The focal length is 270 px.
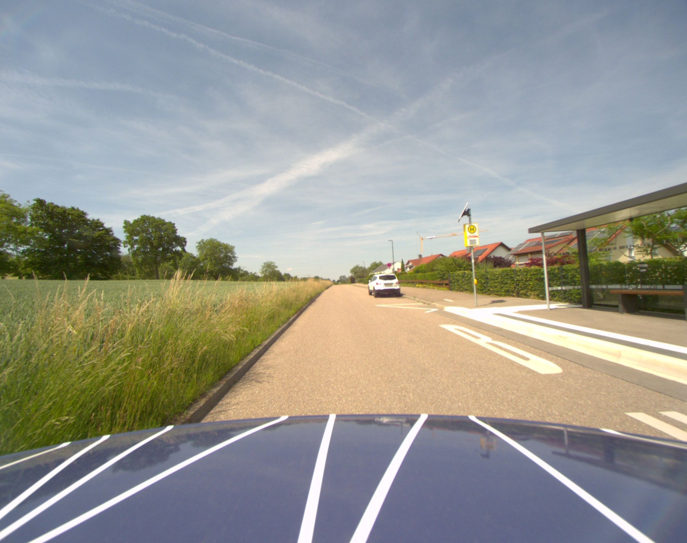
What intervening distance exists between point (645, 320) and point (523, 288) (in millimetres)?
5365

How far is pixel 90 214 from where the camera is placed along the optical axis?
45.9 meters

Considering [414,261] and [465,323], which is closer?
[465,323]

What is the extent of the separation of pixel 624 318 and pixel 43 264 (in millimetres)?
65438

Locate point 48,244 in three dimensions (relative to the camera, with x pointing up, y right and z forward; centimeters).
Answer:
(385, -4281, 3782)

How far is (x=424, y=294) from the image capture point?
62.5 feet

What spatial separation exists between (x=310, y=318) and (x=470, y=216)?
23.7 ft

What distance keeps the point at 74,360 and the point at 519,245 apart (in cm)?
4598

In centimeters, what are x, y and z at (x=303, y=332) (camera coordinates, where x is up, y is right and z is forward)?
(-187, -123, 811)

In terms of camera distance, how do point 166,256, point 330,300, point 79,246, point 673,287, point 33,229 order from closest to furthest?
1. point 673,287
2. point 330,300
3. point 33,229
4. point 79,246
5. point 166,256

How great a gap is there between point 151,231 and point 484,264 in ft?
288

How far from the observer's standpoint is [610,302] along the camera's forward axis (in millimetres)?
8366

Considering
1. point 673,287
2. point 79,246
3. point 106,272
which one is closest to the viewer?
point 673,287

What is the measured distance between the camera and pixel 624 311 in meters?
7.07

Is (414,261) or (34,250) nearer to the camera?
(34,250)

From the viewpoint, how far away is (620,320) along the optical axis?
705cm

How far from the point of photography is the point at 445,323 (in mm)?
9007

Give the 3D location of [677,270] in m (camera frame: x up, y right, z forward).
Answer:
(0.00, 7.95, 6.79)

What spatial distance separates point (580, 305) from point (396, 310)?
6.39 m

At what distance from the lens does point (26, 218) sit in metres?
39.9

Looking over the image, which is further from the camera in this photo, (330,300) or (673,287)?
(330,300)

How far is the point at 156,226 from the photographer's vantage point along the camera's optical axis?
75.3 metres

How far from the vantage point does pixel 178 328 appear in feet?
11.8
